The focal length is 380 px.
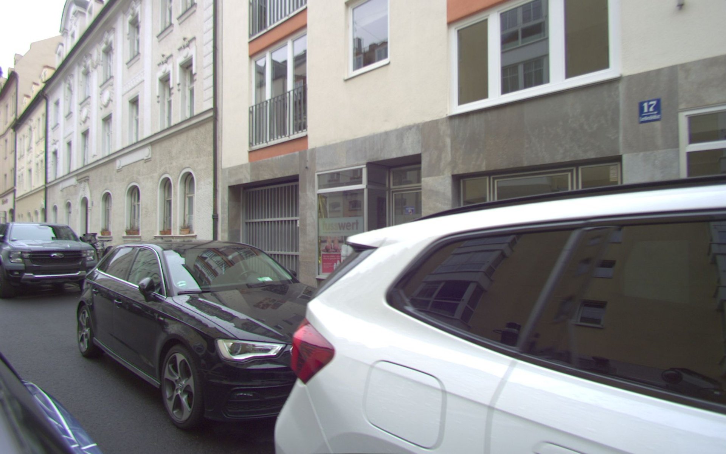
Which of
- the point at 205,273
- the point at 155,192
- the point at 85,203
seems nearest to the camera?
the point at 205,273

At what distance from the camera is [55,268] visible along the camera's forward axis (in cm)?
910

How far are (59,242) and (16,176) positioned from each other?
34.9 meters

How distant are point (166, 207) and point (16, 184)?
3239 cm

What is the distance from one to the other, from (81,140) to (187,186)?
12.5 metres

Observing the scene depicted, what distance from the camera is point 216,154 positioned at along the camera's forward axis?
1053 cm

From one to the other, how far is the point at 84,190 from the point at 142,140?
330 inches

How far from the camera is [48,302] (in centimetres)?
863

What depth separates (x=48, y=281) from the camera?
30.0 ft

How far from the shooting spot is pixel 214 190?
10.4m

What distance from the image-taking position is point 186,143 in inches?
465

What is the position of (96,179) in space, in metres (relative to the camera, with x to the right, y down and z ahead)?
(-12.52, -2.18, 18.12)

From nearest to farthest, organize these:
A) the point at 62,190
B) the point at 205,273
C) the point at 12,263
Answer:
1. the point at 205,273
2. the point at 12,263
3. the point at 62,190

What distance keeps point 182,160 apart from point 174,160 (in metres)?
0.51

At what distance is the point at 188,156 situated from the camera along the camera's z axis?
11707 millimetres

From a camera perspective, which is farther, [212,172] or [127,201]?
[127,201]

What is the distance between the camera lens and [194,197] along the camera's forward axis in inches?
473

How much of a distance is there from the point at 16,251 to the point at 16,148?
35.8 m

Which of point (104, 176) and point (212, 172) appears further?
point (104, 176)

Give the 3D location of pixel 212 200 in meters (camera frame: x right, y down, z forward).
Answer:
(-4.10, -0.70, 10.70)

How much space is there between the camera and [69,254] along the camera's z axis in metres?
9.36

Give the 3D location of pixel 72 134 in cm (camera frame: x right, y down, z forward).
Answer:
(-1618, -502, 2141)

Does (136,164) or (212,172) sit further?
(136,164)
